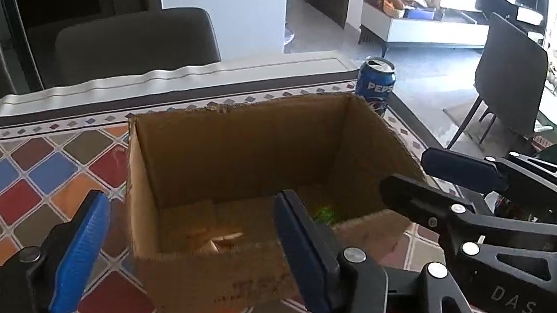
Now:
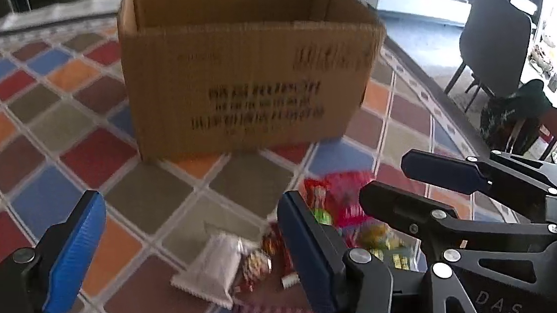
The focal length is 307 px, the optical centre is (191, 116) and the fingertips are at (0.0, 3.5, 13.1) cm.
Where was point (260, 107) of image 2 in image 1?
[287, 281]
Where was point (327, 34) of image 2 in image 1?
[363, 226]
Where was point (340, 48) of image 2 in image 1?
[377, 230]
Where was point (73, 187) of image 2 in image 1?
out of view
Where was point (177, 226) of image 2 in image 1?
out of view
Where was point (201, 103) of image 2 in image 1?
[223, 288]
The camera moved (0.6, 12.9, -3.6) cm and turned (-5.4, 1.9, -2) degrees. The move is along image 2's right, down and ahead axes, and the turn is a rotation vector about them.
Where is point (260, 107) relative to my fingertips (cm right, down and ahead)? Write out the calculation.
Match in image 1: (287, 281)
Lens distortion: too large to triangulate
Estimated depth ≈ 26.9 cm
Right of the camera ≈ 6.2 cm
Down from the camera ≈ -0.8 cm
From the fingertips = (right, down, depth) - fingertips = (6.2, -0.8, 26.9) - (0.0, 3.5, 13.1) = (6.2, -4.3, 13.8) cm
If I closed now, would that point be between the fingertips? no
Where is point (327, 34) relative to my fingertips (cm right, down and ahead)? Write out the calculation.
Match in image 1: (363, 226)
Lens distortion: too large to triangulate
Estimated depth ≈ 21.8 cm
Right of the camera ≈ 10.7 cm
Down from the camera ≈ -6.4 cm
From the fingertips = (right, down, depth) - fingertips = (10.7, -6.4, 21.8) - (0.0, 3.5, 13.1) = (10.7, -9.9, 8.7) cm
If I closed now, would that point be between the fingertips? no
